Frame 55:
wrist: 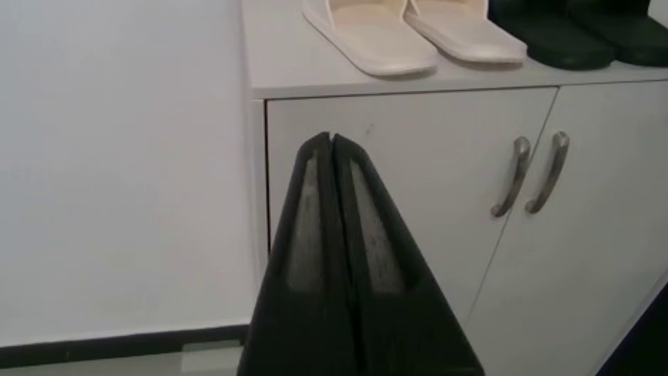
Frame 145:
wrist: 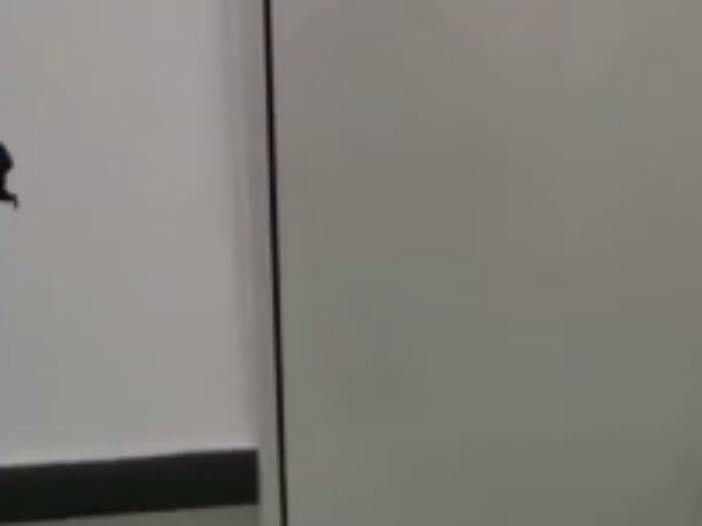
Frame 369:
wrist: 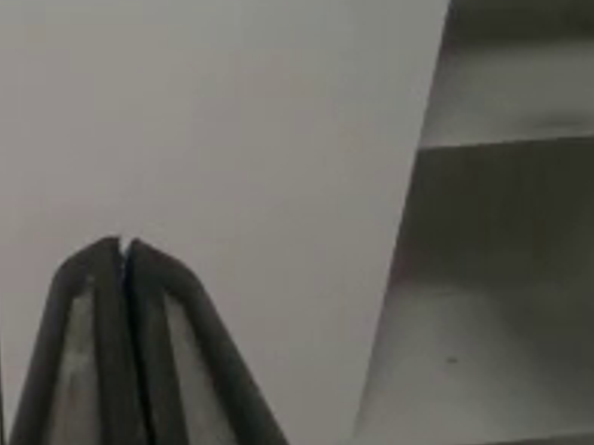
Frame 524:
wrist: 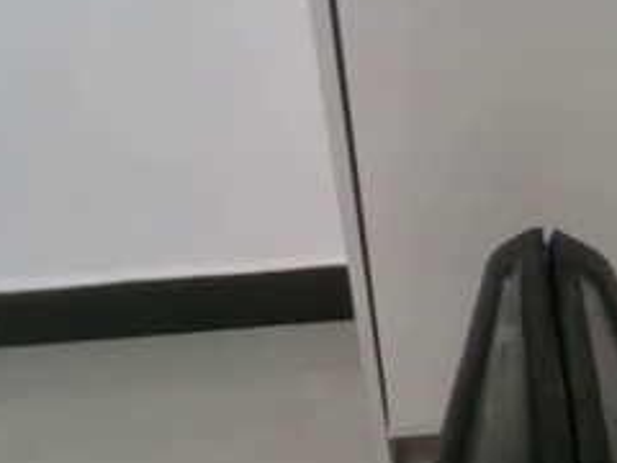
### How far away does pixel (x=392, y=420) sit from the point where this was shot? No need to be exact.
~537 millimetres.

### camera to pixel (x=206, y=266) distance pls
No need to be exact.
~772 millimetres.

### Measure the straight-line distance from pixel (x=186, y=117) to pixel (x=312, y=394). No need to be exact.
~253 millimetres.

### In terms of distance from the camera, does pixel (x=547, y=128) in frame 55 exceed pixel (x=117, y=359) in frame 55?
No.

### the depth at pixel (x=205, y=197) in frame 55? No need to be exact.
~683 millimetres.

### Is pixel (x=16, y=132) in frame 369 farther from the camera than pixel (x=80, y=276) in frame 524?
No.

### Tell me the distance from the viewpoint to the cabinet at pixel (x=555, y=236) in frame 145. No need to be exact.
~484 millimetres.

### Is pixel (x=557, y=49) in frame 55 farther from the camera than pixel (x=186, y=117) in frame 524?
No.

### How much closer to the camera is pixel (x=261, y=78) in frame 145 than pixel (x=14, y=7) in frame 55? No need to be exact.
79 millimetres.

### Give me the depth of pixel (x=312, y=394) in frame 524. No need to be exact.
~736 millimetres.

